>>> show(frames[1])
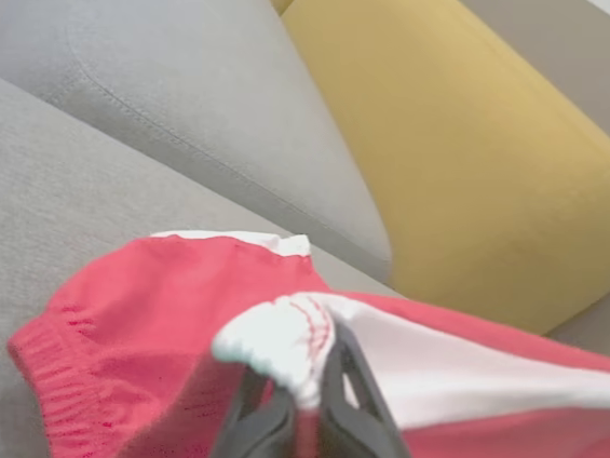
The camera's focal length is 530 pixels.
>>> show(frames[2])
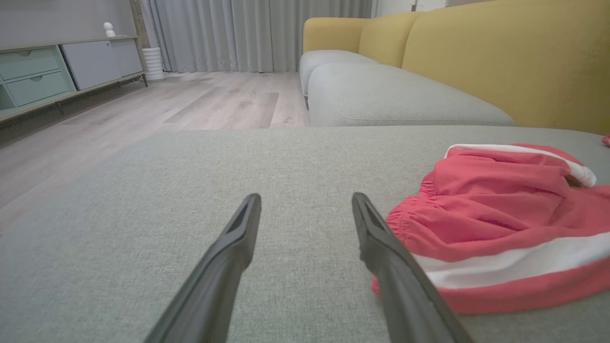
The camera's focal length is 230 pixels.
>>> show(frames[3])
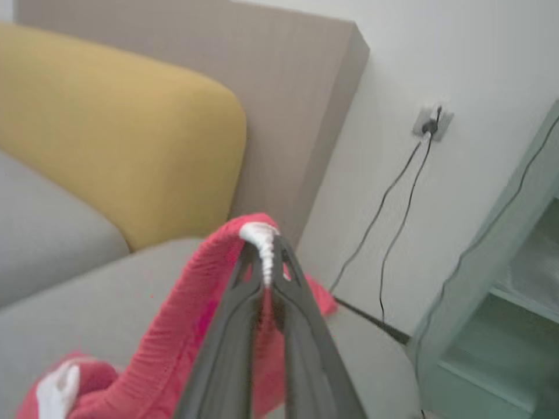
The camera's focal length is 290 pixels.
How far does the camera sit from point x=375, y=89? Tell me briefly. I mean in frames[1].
45.4 inches from the camera.
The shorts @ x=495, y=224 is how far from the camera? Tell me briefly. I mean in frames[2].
6.7 inches from the camera.
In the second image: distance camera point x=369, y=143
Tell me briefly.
14.4 inches, roughly.
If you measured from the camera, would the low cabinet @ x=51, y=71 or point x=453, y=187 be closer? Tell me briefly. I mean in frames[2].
Point x=453, y=187, it seems.
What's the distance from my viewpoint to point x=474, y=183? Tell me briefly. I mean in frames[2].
Looks like 7.9 inches.
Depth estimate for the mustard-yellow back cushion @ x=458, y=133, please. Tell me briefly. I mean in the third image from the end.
About 36.7 inches.
